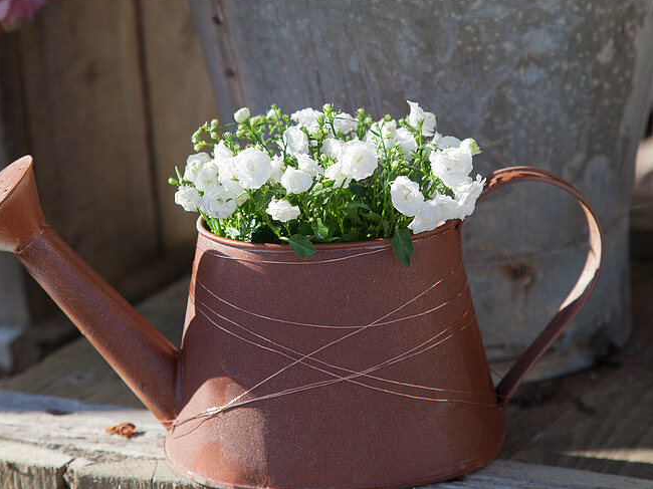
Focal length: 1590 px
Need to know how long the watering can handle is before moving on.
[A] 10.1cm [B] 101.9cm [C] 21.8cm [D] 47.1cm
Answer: A
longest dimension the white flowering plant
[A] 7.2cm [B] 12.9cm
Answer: B
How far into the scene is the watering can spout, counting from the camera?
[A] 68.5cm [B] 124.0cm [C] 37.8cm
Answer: A
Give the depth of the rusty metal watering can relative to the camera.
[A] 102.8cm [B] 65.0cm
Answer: B
